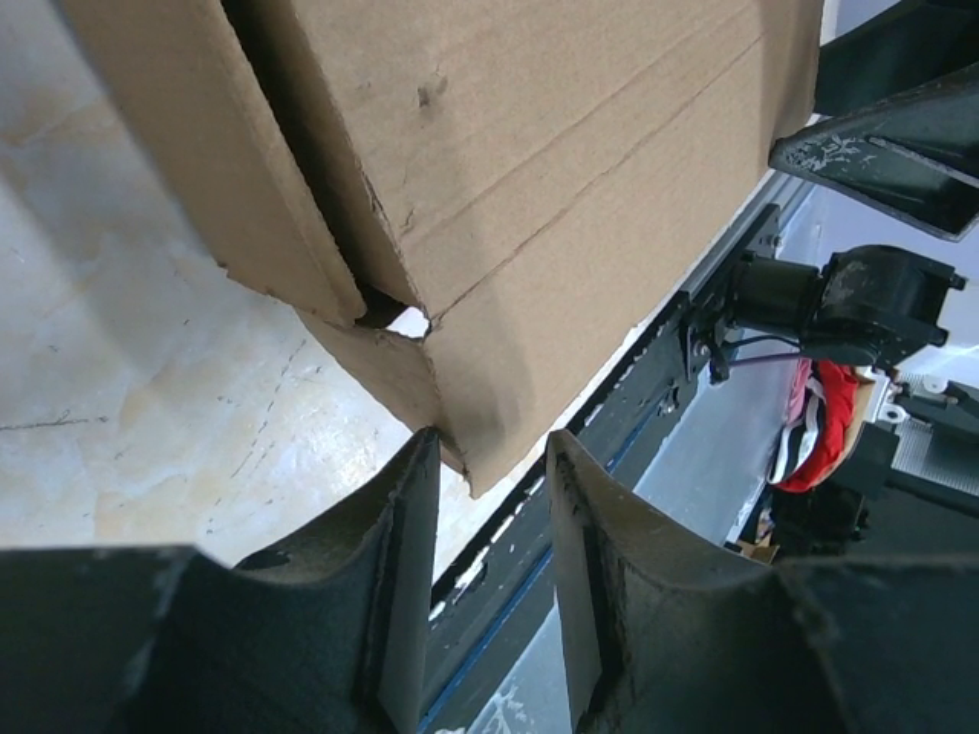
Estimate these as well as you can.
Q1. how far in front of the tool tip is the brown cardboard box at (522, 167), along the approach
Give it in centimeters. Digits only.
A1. 3.6

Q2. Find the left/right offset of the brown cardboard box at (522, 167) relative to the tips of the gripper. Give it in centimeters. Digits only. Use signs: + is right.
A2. +0.4

